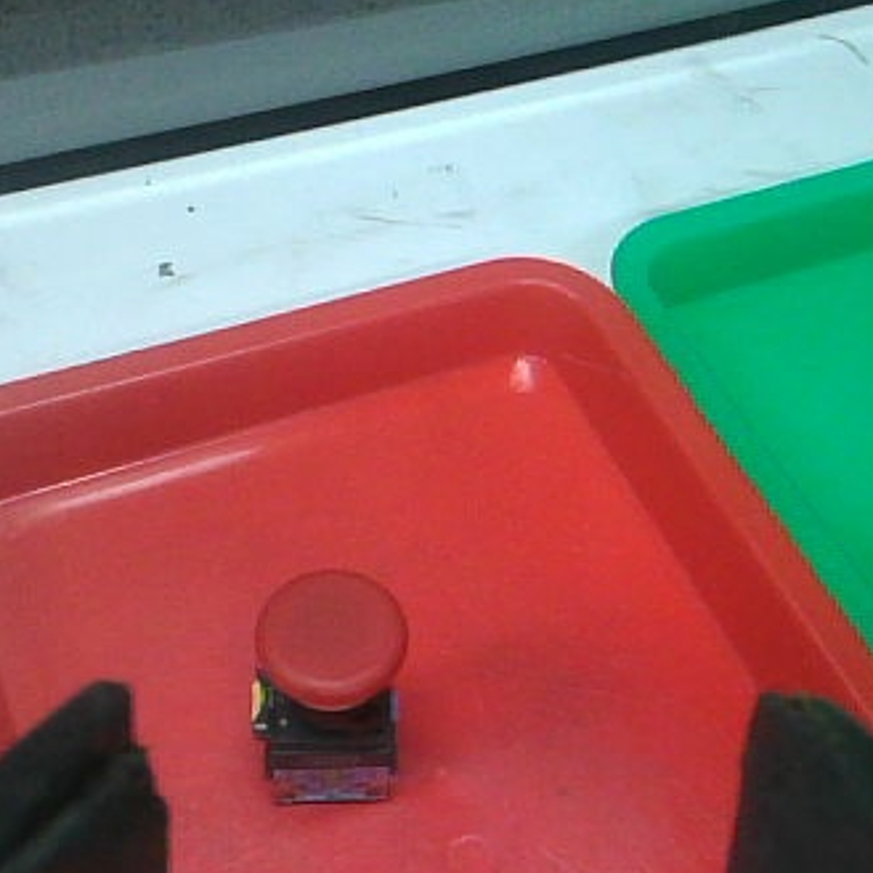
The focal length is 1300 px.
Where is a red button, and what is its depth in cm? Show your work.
Pixel: (330, 632)
Endpoints: (256, 640), (407, 640)
Span in the image = 407 - 256 = 151 px
Physical span ≈ 3.7 cm
Depth = focal length * physical span / span in the image = 1300 * 3.7 / 151 = 31.9 cm
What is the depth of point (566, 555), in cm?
43.6
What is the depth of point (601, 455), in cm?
46.3
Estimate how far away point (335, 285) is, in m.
0.51
